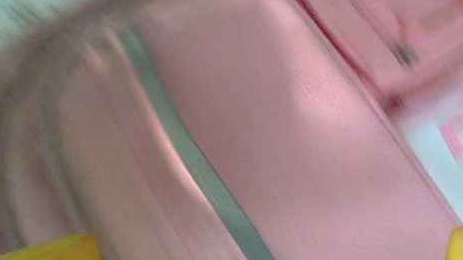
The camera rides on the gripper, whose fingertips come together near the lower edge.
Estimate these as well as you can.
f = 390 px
Input: How far from the tips of my gripper is the grey-green strip at (214, 188)? Roughly is fine.
Output: It measures 9 centimetres.
